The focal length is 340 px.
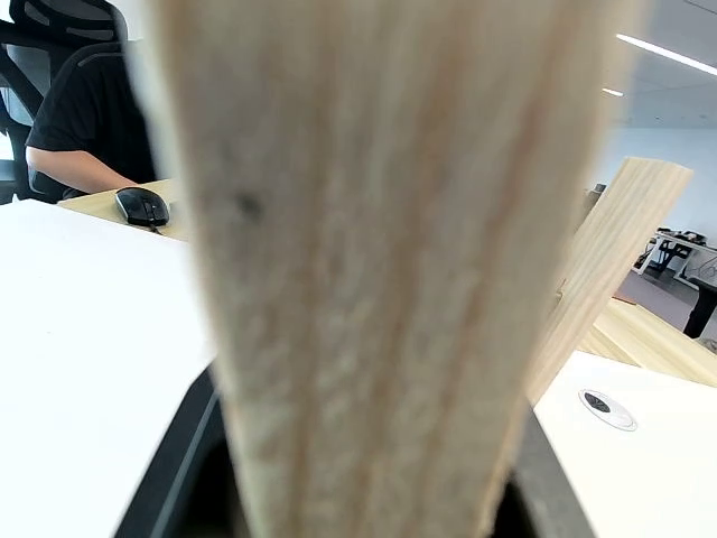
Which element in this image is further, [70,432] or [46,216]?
[46,216]

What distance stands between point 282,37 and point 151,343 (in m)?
0.285

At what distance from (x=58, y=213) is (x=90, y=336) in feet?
0.841

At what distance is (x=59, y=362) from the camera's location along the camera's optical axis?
0.745 feet

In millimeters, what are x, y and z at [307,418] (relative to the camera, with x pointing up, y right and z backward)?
(-21, -7, -49)

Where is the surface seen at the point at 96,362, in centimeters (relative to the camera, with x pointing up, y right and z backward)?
(-5.9, -17.9, -23.6)

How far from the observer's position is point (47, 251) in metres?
0.334

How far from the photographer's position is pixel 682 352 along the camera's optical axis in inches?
25.18

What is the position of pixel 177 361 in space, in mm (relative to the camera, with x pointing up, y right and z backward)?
(-64, -135, -258)

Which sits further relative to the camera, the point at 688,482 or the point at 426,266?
the point at 688,482

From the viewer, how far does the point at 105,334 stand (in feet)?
0.857

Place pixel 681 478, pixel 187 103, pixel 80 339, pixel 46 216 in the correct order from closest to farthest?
pixel 187 103 → pixel 80 339 → pixel 681 478 → pixel 46 216

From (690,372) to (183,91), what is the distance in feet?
2.606

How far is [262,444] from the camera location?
0.168 ft

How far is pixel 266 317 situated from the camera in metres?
0.045

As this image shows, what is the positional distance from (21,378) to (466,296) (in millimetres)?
282

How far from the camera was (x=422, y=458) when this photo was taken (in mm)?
51

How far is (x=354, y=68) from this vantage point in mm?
38

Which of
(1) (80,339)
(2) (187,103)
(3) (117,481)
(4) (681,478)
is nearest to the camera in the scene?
(2) (187,103)

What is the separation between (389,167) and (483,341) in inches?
1.03

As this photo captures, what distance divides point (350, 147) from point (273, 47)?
13 mm

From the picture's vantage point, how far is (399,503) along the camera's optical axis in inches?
2.10

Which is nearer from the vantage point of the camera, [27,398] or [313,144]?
[313,144]
